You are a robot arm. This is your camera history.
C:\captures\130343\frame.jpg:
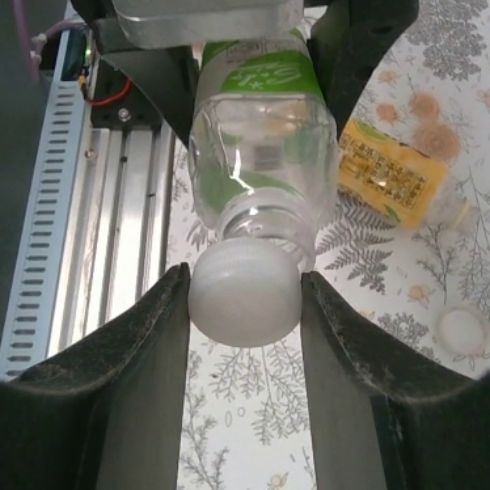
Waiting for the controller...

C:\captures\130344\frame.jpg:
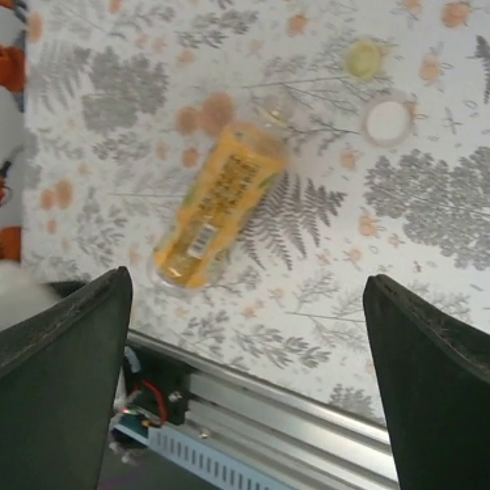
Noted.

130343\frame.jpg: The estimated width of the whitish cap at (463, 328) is 40 millimeters.
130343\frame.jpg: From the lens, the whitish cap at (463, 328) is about 426 millimeters away.
